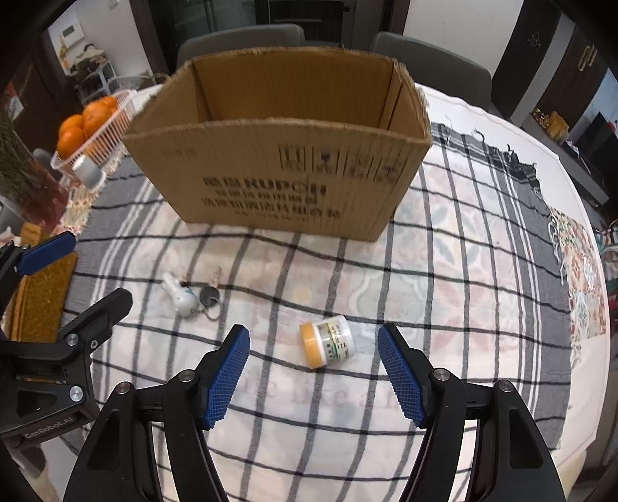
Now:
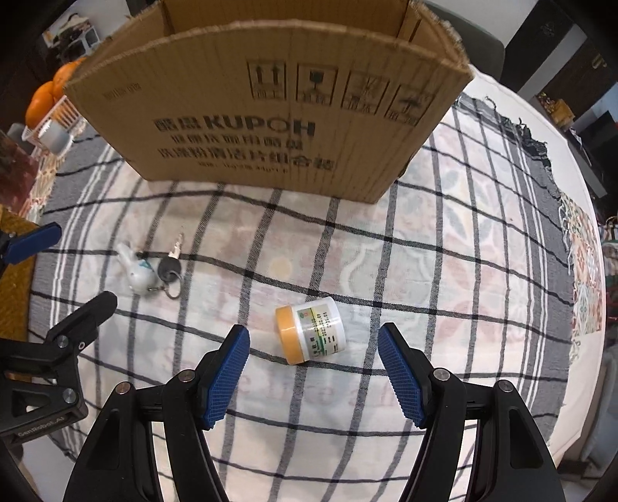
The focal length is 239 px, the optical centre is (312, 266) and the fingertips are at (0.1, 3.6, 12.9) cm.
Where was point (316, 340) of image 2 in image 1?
[331, 347]
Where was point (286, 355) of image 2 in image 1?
[307, 363]
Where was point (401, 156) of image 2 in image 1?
[389, 204]
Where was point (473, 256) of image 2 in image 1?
[462, 278]
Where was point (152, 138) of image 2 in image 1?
[199, 190]
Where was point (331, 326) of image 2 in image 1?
[343, 337]
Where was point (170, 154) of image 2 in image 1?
[212, 203]
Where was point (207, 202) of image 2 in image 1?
[240, 243]
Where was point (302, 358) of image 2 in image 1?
[320, 363]
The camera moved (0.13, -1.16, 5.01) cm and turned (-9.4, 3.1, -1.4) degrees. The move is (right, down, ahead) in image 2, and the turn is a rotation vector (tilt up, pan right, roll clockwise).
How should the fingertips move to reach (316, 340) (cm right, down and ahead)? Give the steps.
Same point in image 1: (331, 347)
Lens distortion: small
Without the rotation = (331, 347) rotated by (9.4, -3.1, 1.4) degrees = (316, 305)
Disparity in y = 305 - 340 = -35 px
Pixels from centre = 305 - 266 = 39 px
Depth = (focal length * move down - pixels from centre * move ahead) / disparity = (239 * (-1.16) - 39 * 5.01) / (-35) = (-277.24 - 195.39) / (-35) = -472.63 / (-35) = 13.5 cm
Right of the camera ~ 0.2 cm
Down from the camera ~ 4.4 cm
From the fingertips = (right, down, depth) - fingertips = (0.2, 4.4, 13.5) - (0.1, 3.6, 12.9) = (0.1, 0.8, 0.6) cm
If I closed now, would that point be between the fingertips? yes
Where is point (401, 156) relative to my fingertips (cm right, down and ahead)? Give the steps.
Same point in image 1: (389, 204)
Lens distortion: too large to triangulate
Depth by eye ~ 12.4 cm
Right of the camera ~ 5.3 cm
Down from the camera ~ -6.5 cm
From the fingertips = (right, down, depth) - fingertips = (5.3, -6.5, 12.4) - (0.1, 3.6, 12.9) = (5.2, -10.1, -0.5) cm
If I closed now, would that point be between the fingertips? no
